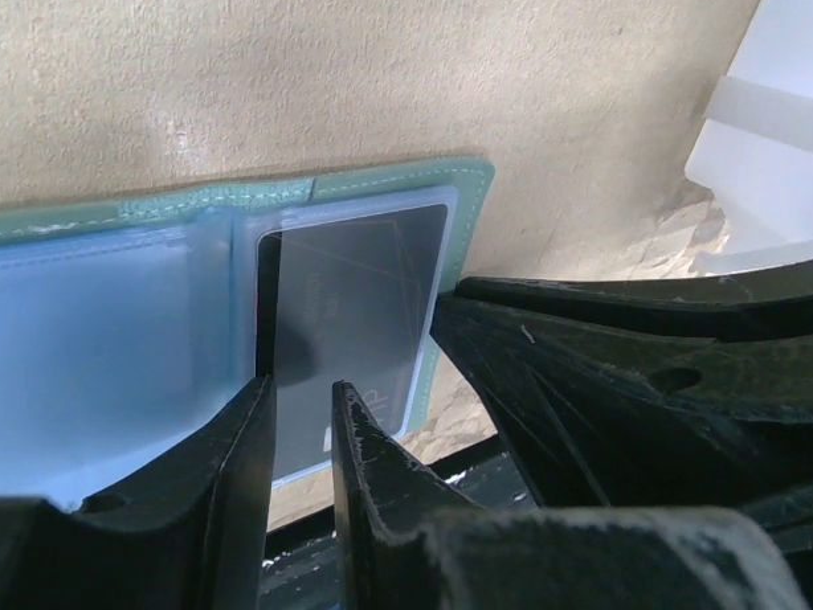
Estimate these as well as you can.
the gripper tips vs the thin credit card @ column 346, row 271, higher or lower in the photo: Lower.
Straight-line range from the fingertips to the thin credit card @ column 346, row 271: 0.03 m.
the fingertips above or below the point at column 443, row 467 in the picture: Above.
